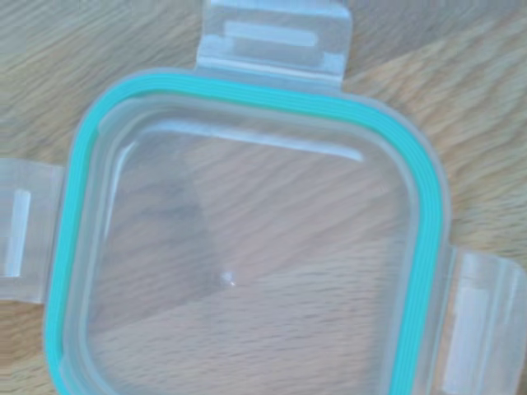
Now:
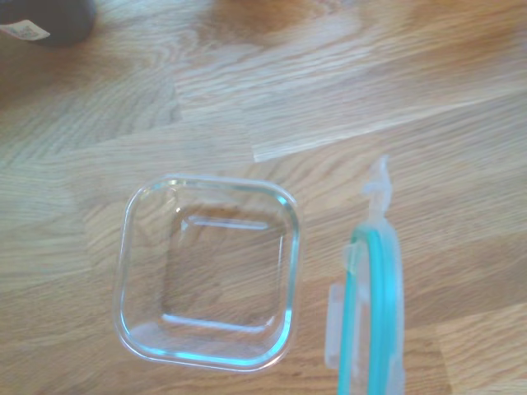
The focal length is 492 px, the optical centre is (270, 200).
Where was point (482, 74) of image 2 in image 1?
out of view
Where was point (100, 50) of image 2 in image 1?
out of view
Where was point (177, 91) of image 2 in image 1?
out of view
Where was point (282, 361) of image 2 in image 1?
out of view
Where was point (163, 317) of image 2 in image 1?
out of view
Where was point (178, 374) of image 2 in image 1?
out of view
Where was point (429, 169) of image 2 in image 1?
out of view
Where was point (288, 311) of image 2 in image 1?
out of view
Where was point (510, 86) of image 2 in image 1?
out of view
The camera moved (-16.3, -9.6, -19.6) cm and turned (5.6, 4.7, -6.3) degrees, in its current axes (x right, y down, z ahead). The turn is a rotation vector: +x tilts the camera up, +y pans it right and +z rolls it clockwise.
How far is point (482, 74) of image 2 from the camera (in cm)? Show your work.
Match in image 1: out of view, so can't triangulate
Depth by eye ≈ 38.2 cm
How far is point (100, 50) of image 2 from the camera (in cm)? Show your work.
Match in image 1: out of view, so can't triangulate
Depth by eye ≈ 42.4 cm
